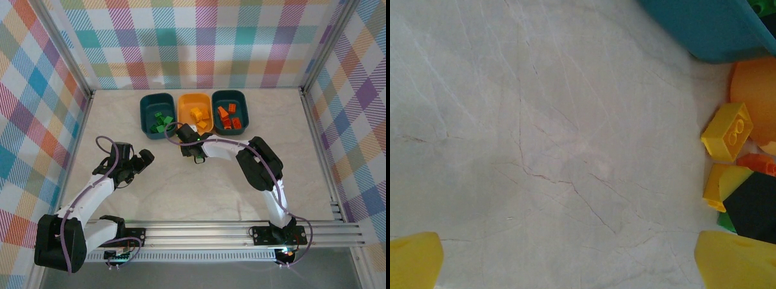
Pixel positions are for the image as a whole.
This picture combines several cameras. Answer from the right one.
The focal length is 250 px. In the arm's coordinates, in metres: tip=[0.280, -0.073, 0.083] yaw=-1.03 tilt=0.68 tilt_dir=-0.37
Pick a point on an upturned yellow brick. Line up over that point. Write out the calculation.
Upturned yellow brick: at (728, 131)
Going straight down, the gripper lands at: (506, 205)
Gap right in the image ~ 0.199 m
Gap up in the image ~ 0.044 m
Image right, in the arm's axes = (cos(yaw), sin(yaw)) = (cos(-1.03), sin(-1.03)) = (0.515, -0.857)
Image up, in the arm's axes = (-sin(yaw), cos(yaw)) = (0.857, 0.515)
Move = gap right * image right + gap up * image up = 0.199 * (0.515, -0.857) + 0.044 * (0.857, 0.515) = (0.140, -0.148) m
New position = tip + move = (0.280, -0.073) + (0.140, -0.148) = (0.420, -0.221) m
Length of the move = sqrt(0.140**2 + (-0.148)**2) = 0.204 m
Lined up before the move (within 0.02 m)? 0.204 >= 0.02, so no
